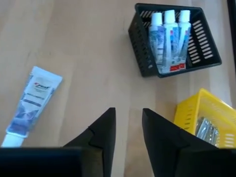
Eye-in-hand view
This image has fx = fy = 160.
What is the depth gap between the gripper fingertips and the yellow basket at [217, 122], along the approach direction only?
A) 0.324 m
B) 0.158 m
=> B
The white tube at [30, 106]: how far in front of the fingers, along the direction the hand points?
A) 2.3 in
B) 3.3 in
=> A
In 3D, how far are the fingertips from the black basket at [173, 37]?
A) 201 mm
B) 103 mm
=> A
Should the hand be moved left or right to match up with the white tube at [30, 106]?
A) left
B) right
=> A
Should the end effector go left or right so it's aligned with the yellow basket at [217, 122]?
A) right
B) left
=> A
